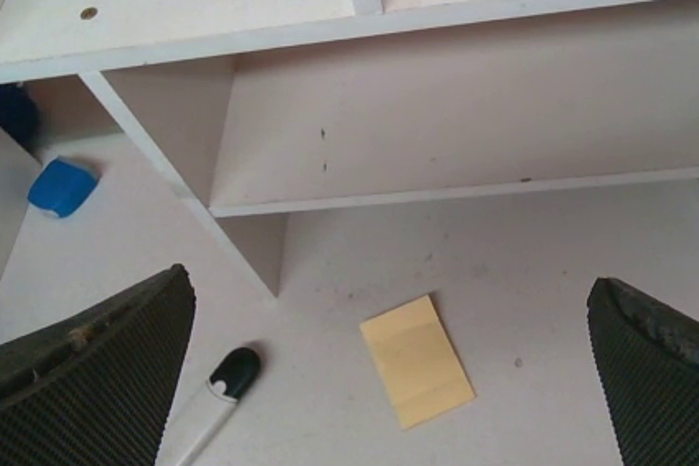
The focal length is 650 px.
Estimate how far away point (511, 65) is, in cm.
39.4
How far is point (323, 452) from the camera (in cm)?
41.4
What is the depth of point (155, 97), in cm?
32.7
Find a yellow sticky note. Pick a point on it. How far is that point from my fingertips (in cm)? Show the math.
Where the fingertips would meet: pixel (390, 287), depth ≈ 14.9 cm
Yellow sticky note: pixel (426, 384), depth ≈ 42.2 cm
Forward = object depth − fingertip depth = 42.2 − 14.9 = 27.3 cm
Right of the fingertips ≈ 2.0 cm
Down from the fingertips ≈ 9.5 cm
Total distance = √(forward² + right² + down²) = √(27.3² + 2.0² + 9.5²) = 29.0 cm
